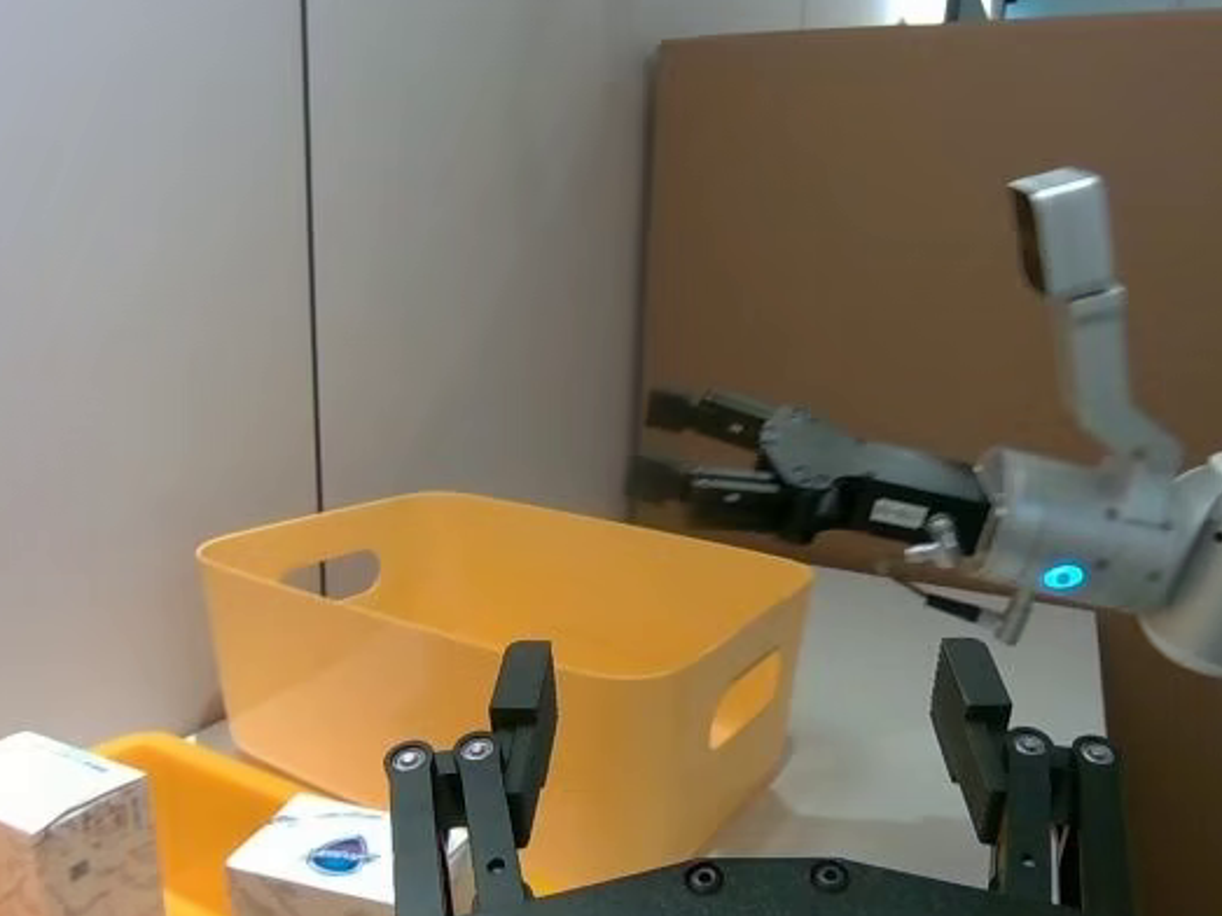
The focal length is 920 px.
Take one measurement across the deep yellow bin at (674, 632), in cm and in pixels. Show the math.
Actual span: about 30.4 cm
Edges: (214, 632), (780, 743)
Span in the image = sqrt((780 - 214)^2 + (743 - 632)^2) = 577 px
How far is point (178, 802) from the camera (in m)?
0.38
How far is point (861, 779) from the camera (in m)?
0.52
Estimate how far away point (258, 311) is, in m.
0.53
